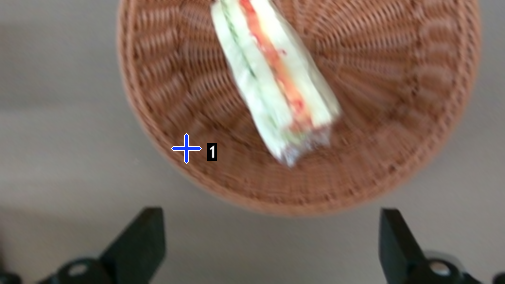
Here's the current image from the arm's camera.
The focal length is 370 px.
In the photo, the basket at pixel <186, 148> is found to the left of the gripper.
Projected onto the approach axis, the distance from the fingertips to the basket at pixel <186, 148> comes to 16.8 centimeters.
